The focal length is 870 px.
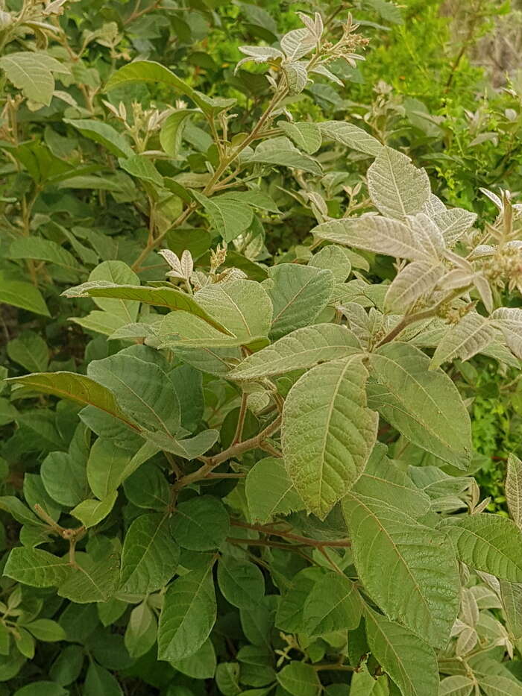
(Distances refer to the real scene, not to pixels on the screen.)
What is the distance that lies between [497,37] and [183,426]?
12.3ft

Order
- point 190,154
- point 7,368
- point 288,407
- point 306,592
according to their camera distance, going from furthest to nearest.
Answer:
point 7,368 > point 190,154 > point 306,592 > point 288,407

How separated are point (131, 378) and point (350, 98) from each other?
4.65 feet

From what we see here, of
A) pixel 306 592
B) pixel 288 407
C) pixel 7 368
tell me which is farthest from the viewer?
pixel 7 368

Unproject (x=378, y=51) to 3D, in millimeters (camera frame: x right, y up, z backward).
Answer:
(334, 845, -2380)

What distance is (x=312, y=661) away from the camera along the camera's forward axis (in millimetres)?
1433

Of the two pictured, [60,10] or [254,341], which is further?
[60,10]

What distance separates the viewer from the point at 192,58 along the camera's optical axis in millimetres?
2093

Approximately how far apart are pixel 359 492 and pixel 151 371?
0.31m

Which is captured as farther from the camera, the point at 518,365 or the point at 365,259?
the point at 518,365

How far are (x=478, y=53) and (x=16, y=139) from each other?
3213 millimetres

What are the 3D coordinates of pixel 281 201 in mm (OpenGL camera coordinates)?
(39, 285, -1666)

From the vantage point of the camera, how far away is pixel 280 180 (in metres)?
1.65

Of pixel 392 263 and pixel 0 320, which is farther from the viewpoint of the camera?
pixel 0 320

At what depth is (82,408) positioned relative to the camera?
1.33 meters

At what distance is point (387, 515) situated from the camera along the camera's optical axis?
0.92 meters

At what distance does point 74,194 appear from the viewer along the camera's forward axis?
185 cm

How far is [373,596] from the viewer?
0.89 metres

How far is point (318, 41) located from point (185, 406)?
0.57 m

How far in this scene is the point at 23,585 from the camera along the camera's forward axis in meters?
1.48

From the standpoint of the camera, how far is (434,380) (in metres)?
0.81

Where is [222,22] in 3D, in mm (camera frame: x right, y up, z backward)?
(-97, 792, -2044)

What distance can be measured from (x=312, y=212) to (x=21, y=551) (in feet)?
2.23
